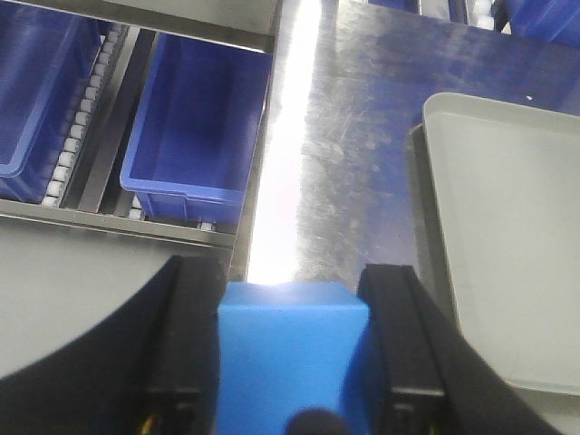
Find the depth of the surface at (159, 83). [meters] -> 0.865m
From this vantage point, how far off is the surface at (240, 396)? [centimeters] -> 9.2cm
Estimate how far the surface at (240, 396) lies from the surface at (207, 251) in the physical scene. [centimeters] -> 100.8cm
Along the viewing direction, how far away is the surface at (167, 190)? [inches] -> 29.2in
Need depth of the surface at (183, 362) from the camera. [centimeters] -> 7.5cm
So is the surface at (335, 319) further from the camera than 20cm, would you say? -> no
